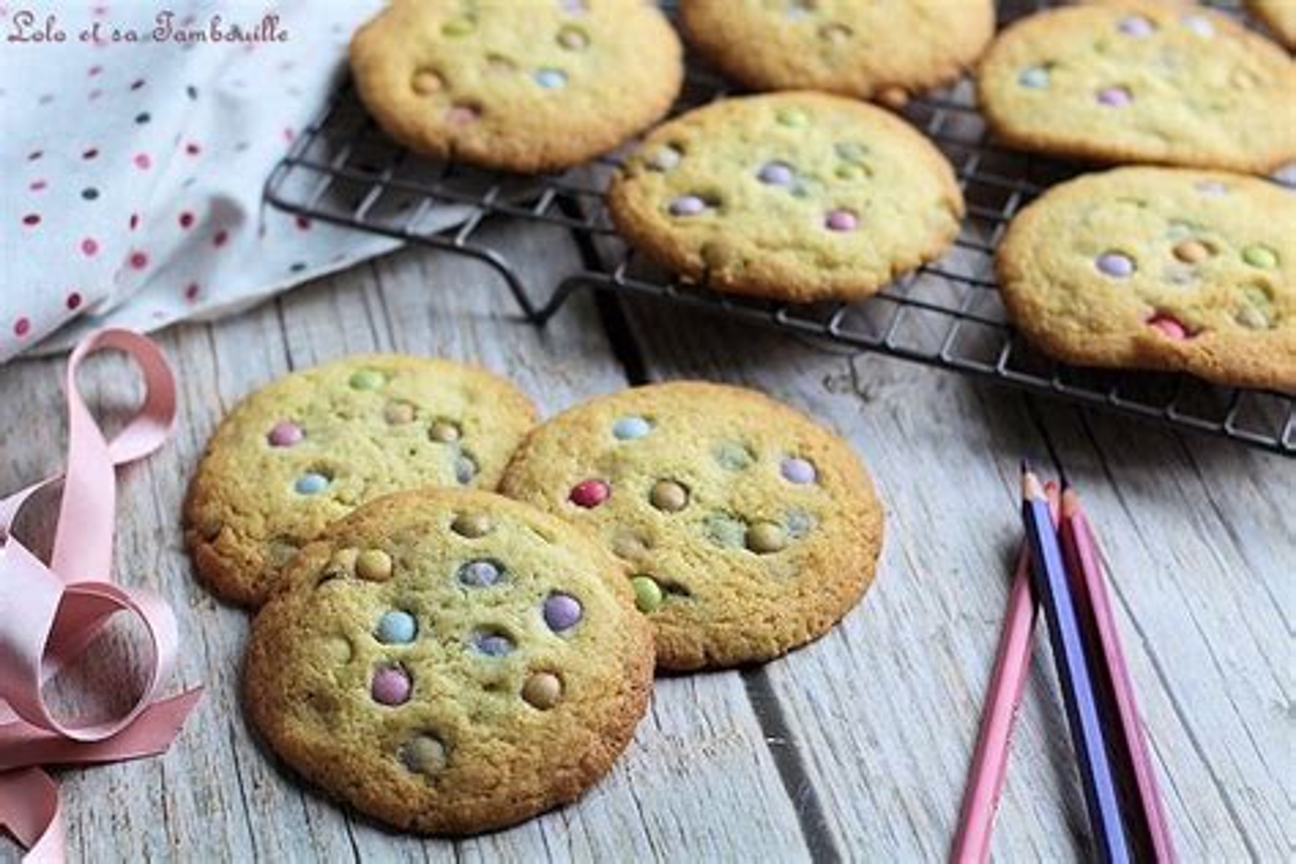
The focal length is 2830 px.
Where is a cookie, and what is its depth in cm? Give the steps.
Position in the image: (452, 660)
Edges: (250, 660), (649, 665)
Span in the image = sqrt((649 - 250)^2 + (665 - 660)^2) = 399 px
Physical span ≈ 8.7 cm
Distance = focal length * physical span / span in the image = 2830 * 8.7 / 399 = 61.7 cm
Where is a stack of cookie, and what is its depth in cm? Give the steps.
Position in the image: (509, 586)
Edges: (225, 597), (881, 526)
Span in the image = sqrt((881 - 225)^2 + (597 - 526)^2) = 660 px
Physical span ≈ 14.9 cm
Distance = focal length * physical span / span in the image = 2830 * 14.9 / 660 = 63.9 cm
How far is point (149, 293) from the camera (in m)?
0.74
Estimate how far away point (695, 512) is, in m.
0.65
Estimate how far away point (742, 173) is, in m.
0.73
